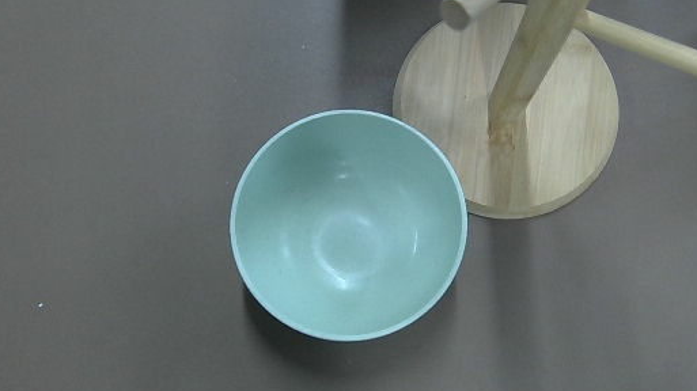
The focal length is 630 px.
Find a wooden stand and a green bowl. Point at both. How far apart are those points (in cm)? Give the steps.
Wooden stand: pixel (507, 103), depth ≈ 38.4 cm
Green bowl: pixel (348, 227), depth ≈ 40.4 cm
Difference in the image plane ≈ 12.4 cm
Depth difference = 40.4 - 38.4 = 2.0 cm
Total distance = √(difference in the image plane² + depth difference²) = √(12.4² + 2.0²) = 12.6 cm
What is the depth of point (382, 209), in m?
0.40
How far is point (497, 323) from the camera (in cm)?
40.0
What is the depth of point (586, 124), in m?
0.42
